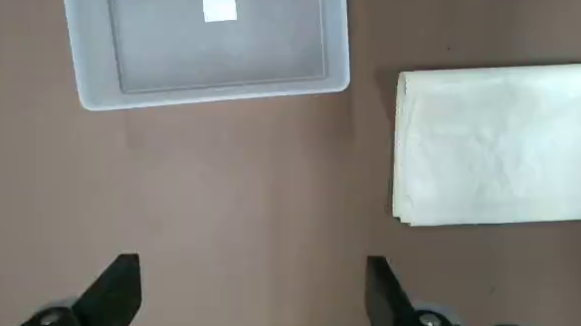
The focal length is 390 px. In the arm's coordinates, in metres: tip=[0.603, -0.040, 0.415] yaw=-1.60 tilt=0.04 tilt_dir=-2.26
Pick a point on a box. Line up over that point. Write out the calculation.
Box: pixel (209, 94)
Going straight down, the gripper lands at: (266, 128)
Gap right in the image ~ -0.070 m
Gap up in the image ~ 0.053 m
Image right, in the arm's axes = (cos(yaw), sin(yaw)) = (cos(-1.60), sin(-1.60)) = (-0.029, -1.000)
Image up, in the arm's axes = (-sin(yaw), cos(yaw)) = (1.000, -0.029)
Move = gap right * image right + gap up * image up = -0.070 * (-0.029, -1.000) + 0.053 * (1.000, -0.029) = (0.055, 0.068) m
Goal = tip + move = (0.603, -0.040) + (0.055, 0.068) = (0.658, 0.028) m
Length of the move = sqrt(0.055**2 + 0.068**2) = 0.087 m
Lined up before moving (within 0.02 m)? 0.087 >= 0.02, so no
